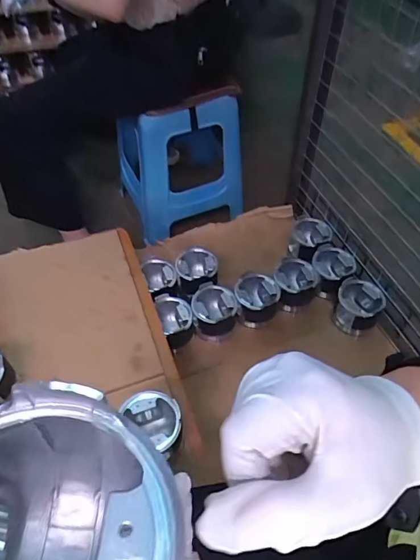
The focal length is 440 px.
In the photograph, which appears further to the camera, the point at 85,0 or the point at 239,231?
the point at 239,231

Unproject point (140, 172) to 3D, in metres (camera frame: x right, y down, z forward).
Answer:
(-0.196, -0.304, 1.251)

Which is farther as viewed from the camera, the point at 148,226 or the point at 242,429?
the point at 148,226

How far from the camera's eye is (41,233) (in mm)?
1259

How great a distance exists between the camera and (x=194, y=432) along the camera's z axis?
760 mm

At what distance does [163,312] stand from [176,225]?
52.0 cm

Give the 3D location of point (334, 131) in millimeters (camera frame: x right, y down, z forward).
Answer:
(294, -350, 1038)

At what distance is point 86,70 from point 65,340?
871mm

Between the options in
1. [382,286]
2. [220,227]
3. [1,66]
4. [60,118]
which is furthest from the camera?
[60,118]

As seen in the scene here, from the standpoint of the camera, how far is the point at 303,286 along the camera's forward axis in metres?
0.995

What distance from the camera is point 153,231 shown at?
1419mm

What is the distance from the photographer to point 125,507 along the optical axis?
147mm

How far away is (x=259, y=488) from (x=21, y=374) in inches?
27.04

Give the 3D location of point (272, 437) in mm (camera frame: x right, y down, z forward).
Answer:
(27, 68, 190)

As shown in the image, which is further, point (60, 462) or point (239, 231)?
point (239, 231)

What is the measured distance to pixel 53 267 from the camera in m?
0.946

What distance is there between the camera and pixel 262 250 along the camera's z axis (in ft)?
4.233

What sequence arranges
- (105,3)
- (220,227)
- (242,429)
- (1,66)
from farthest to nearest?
(1,66)
(220,227)
(105,3)
(242,429)

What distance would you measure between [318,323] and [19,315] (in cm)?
66.4

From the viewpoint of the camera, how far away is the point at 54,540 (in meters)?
0.189

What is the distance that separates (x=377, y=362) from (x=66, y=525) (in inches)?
39.74

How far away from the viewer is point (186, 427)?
75.8 cm

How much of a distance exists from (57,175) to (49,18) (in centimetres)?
47.8
